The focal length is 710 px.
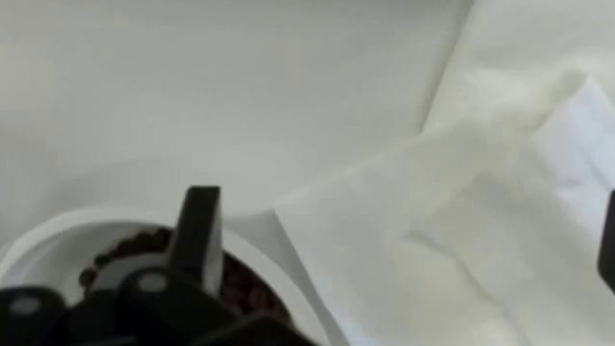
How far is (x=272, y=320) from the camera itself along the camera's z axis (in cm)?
9.9

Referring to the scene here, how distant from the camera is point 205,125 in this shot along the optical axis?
299 mm

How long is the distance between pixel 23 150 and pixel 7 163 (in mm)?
11

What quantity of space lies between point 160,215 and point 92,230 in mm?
34

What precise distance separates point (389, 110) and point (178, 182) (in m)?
0.097

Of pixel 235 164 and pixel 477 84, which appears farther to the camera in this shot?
pixel 235 164

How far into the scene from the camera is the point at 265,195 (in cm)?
30.6

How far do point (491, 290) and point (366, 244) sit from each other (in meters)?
0.053

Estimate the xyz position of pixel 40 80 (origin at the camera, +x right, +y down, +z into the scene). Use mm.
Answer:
(-117, -40, 304)

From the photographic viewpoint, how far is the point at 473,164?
0.270 meters

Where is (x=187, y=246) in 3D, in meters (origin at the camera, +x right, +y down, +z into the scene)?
(-0.022, 0.013, 0.128)

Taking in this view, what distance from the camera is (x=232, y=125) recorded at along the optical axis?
0.297 metres

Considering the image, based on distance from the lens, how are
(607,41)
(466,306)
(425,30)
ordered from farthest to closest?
(466,306) → (425,30) → (607,41)

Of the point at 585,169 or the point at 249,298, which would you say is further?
the point at 249,298

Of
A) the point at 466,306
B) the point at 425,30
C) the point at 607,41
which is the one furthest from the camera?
the point at 466,306

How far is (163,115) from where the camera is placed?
0.301 m

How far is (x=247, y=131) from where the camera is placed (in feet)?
0.976

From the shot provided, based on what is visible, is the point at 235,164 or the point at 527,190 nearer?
the point at 527,190

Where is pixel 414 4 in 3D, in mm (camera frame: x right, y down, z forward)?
(40, -65, 270)

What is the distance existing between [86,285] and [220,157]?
0.279ft

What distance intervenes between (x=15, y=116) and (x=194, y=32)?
9.3 cm

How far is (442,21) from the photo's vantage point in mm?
271

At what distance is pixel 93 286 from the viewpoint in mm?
305
